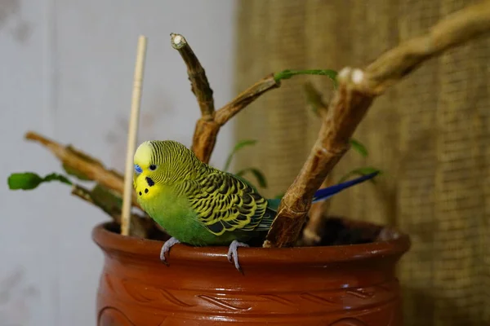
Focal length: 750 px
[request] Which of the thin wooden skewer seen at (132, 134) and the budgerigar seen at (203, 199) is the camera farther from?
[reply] thin wooden skewer
